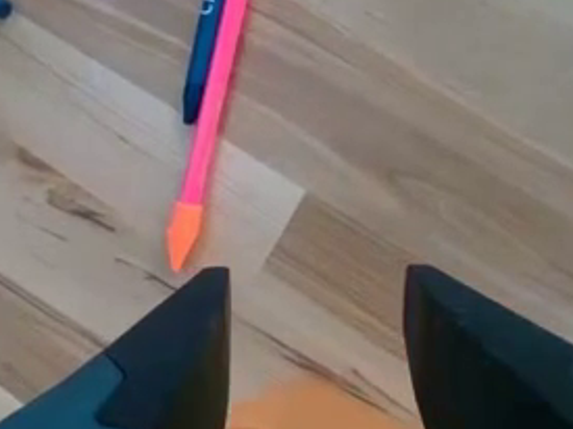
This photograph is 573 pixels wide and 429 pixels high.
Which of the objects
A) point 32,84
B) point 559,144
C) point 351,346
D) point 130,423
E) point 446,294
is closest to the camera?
point 130,423

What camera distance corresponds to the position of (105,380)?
0.226 feet

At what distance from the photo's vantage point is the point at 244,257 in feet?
0.80

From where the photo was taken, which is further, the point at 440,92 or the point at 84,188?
the point at 84,188

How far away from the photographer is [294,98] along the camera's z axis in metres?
0.24

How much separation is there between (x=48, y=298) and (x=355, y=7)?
15.9cm

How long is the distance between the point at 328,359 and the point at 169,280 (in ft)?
0.21

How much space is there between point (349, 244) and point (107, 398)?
17.5cm

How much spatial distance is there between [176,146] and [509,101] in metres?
0.12

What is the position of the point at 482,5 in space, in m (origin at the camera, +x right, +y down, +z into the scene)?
(0.063, -0.068, 0.219)

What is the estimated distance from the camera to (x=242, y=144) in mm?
241

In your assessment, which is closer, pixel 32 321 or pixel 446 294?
pixel 446 294

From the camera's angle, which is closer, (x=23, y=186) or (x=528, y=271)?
(x=528, y=271)

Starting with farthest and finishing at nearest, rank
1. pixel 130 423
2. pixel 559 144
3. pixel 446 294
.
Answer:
pixel 559 144
pixel 446 294
pixel 130 423

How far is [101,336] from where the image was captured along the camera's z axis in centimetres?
26.0

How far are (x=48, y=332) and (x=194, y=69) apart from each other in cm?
11.8

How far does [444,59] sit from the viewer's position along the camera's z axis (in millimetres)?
224

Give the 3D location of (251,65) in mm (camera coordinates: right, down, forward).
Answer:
(-13, -53, 238)

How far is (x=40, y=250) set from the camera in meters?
0.26

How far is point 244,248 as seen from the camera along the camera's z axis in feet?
0.80

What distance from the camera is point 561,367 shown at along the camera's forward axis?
0.07 m

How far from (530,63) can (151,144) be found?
5.26 inches

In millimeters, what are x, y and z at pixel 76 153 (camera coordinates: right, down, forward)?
(-81, -24, 256)
